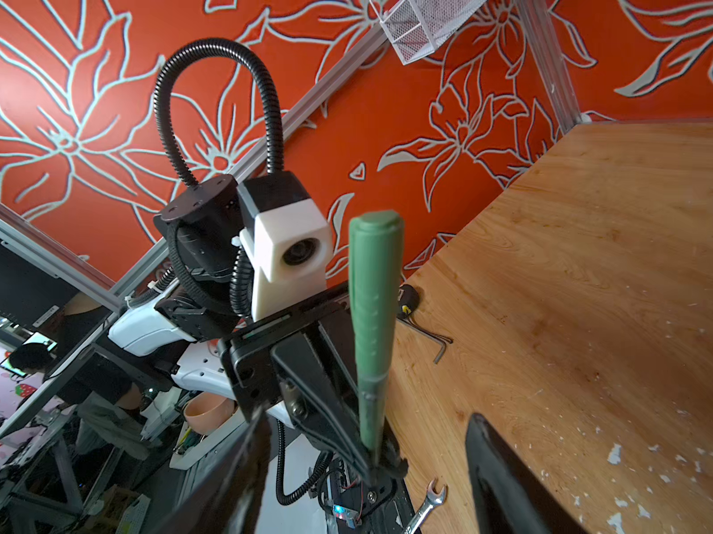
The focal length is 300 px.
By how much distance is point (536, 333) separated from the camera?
0.434m

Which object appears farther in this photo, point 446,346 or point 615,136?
point 615,136

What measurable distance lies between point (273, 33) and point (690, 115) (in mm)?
766

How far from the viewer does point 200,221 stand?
0.696 feet

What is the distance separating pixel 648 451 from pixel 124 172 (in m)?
0.850

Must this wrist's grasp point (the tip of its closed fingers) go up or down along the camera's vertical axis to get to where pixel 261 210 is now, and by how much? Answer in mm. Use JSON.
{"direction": "up", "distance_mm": 73}

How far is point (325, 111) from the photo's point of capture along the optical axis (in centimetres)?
61.0

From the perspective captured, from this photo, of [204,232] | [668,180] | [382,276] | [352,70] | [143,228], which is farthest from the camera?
[143,228]

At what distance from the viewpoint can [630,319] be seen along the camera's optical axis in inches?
14.30

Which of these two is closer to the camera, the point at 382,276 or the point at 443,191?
the point at 382,276

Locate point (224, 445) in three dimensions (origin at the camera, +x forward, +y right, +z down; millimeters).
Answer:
(790, -334, 425)

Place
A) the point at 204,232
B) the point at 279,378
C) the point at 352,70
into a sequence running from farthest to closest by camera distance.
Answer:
the point at 352,70
the point at 204,232
the point at 279,378

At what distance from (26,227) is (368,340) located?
783mm

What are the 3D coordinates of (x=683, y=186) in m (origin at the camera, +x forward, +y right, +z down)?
(0.422, 0.488, -0.113)

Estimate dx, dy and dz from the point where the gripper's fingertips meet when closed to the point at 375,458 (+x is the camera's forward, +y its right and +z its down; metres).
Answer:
(0.047, 0.006, 0.036)

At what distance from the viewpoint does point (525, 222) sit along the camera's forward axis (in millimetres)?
593

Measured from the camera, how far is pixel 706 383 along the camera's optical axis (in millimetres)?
286

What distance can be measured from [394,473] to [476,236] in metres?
0.597

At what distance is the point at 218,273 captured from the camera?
0.762ft

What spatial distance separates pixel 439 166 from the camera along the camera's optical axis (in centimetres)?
70.5

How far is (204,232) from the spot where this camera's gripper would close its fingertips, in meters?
0.177

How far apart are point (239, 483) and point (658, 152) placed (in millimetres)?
725

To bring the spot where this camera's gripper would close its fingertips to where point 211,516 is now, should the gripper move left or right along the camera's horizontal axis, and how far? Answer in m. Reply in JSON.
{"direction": "left", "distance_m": 0.032}

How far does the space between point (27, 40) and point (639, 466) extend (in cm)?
97.2

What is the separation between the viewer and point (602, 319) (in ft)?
1.262

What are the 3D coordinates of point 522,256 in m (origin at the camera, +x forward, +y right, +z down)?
(0.540, 0.308, -0.018)

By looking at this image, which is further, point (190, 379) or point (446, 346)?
point (446, 346)
